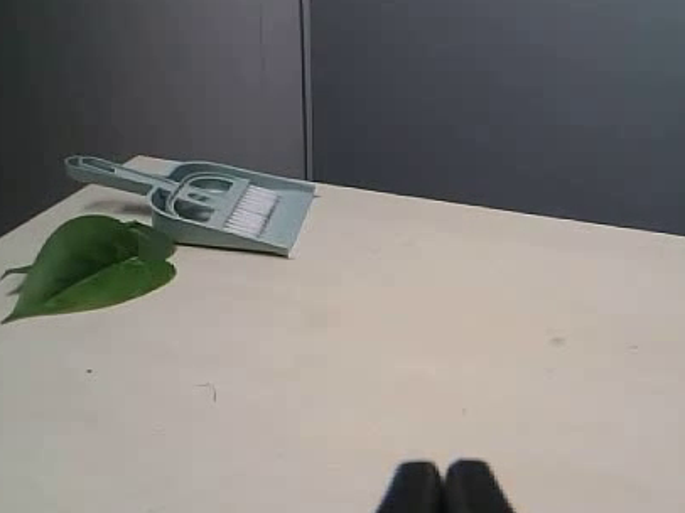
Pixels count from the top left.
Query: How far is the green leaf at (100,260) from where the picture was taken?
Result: about 55.2 cm
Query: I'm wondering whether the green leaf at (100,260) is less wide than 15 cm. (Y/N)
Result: Y
